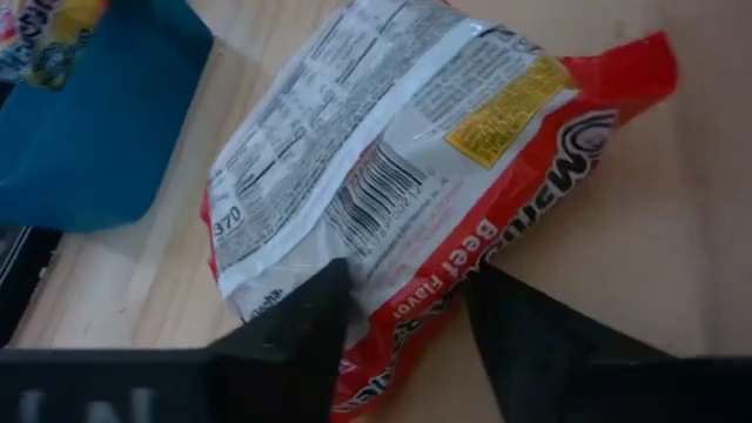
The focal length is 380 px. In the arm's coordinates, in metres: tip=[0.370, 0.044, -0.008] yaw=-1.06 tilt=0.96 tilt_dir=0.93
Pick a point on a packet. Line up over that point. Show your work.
Packet: at (424, 131)
Spot straight below the gripper: (414, 282)
Gap right in the image ≈ 0.021 m
Gap up in the image ≈ 0.021 m
Image right, in the arm's axes = (cos(yaw), sin(yaw)) = (cos(-1.06), sin(-1.06)) = (0.489, -0.872)
Image up, in the arm's axes = (-sin(yaw), cos(yaw)) = (0.872, 0.489)
Move = gap right × image right + gap up × image up = 0.021 × (0.489, -0.872) + 0.021 × (0.872, 0.489) = (0.029, -0.008) m
Goal = tip + move = (0.370, 0.044) + (0.029, -0.008) = (0.399, 0.036) m
Distance to move = √(0.029² + (-0.008)²) = 0.030 m
Lined up before the move (within 0.02 m)? 0.030 ≥ 0.02, so no
